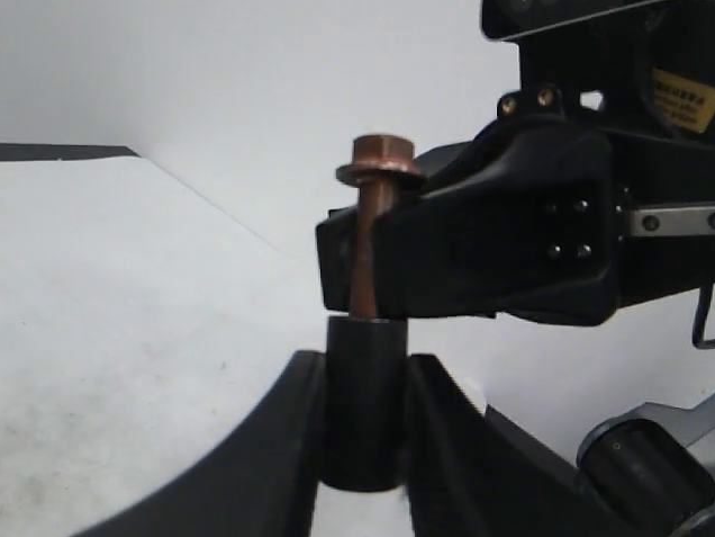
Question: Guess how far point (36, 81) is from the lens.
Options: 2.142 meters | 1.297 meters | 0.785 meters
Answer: 0.785 meters

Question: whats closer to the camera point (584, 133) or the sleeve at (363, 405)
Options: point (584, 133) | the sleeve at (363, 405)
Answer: the sleeve at (363, 405)

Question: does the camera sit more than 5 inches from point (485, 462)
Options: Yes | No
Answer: No

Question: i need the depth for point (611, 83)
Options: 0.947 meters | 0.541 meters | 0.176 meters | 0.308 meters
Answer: 0.176 meters

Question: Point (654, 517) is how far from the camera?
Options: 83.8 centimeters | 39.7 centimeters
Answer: 39.7 centimeters

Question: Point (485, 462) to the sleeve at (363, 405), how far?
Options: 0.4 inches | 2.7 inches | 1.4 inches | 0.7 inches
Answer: 1.4 inches

